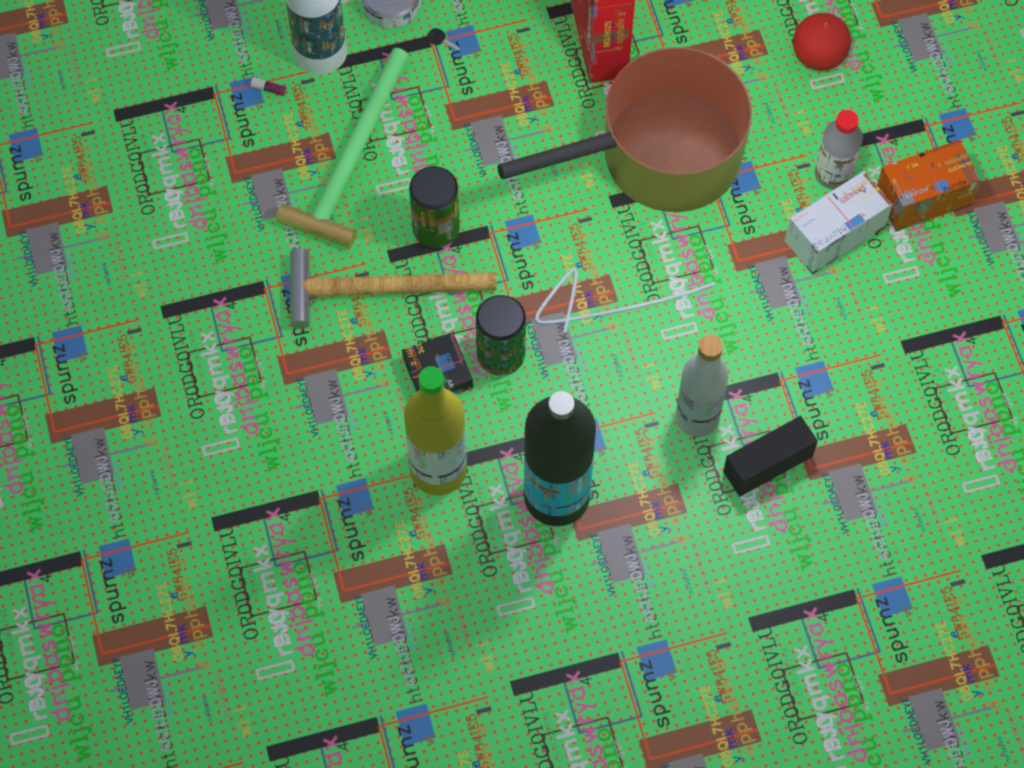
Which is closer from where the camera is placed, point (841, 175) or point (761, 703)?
point (761, 703)

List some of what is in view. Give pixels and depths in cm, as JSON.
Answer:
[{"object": "battery", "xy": [268, 86], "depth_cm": 333.4}, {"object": "pot", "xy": [666, 131], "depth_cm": 331.6}]

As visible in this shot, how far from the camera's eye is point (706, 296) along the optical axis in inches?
126.69

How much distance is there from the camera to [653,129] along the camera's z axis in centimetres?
331.8

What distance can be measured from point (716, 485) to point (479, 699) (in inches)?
16.81

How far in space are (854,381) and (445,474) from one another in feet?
1.889

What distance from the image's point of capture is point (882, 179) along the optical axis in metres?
3.235

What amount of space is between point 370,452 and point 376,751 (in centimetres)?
40.7

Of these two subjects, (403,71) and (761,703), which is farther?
(403,71)

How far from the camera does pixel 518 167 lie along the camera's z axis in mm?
3139

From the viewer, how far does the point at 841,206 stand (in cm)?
319.2

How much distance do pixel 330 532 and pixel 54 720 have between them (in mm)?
426

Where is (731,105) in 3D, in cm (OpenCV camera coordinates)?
(30.8, -39.0, 329.2)

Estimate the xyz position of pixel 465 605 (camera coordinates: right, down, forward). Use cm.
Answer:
(-6.0, 28.7, 304.1)

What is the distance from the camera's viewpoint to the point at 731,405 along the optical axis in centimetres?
315.3

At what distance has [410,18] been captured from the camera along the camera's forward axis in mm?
3381

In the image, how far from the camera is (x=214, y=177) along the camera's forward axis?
329.1cm

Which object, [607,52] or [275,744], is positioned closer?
[275,744]
